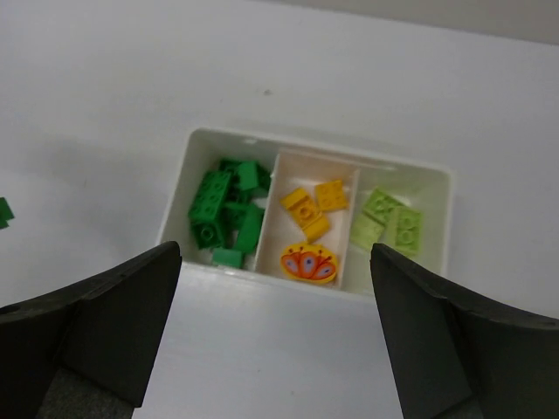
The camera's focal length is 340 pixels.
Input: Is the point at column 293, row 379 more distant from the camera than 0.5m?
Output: No.
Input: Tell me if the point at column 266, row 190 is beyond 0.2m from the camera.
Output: Yes.
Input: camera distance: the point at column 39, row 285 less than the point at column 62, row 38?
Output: Yes.
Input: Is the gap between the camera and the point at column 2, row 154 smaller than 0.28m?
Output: No.
